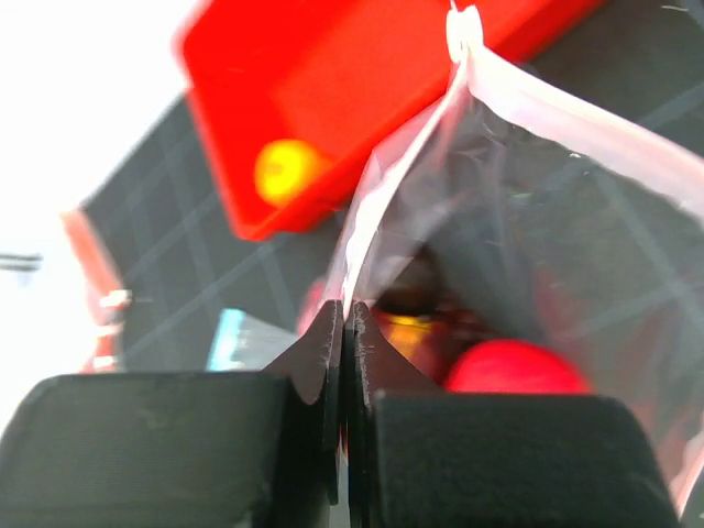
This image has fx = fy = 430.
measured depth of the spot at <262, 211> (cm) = 42.8
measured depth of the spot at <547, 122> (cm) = 33.8
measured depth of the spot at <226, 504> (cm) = 2.9
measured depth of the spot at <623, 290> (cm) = 30.2
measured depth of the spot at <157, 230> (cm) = 62.2
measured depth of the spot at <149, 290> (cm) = 61.7
